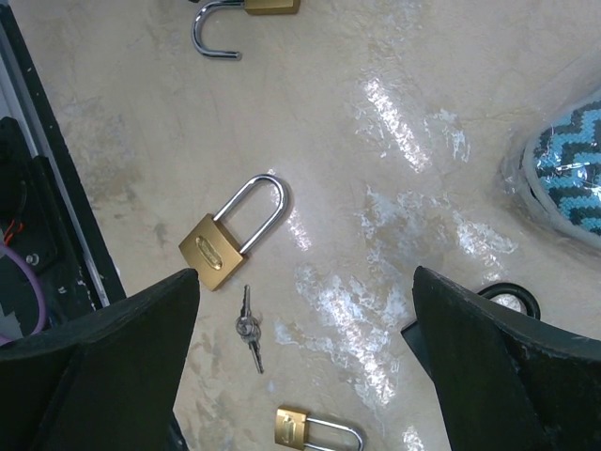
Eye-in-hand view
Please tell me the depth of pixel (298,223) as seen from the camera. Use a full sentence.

The distance from the camera to pixel (298,223) is 12.6 in.

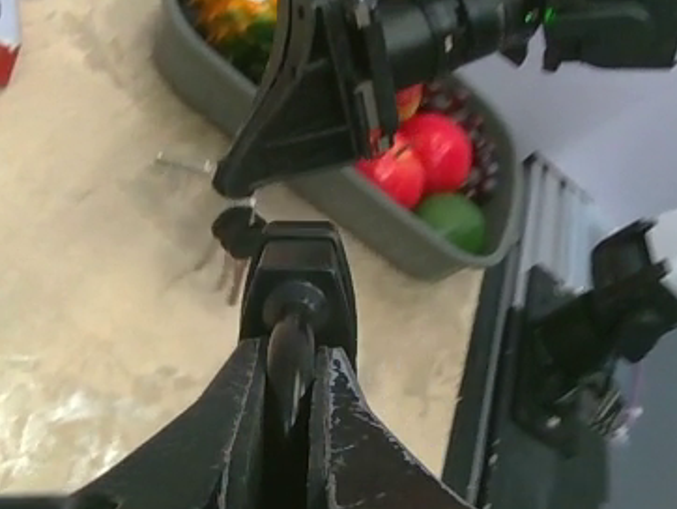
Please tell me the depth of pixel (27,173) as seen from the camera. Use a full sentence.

The distance from the camera to pixel (27,173) is 17.6 in.

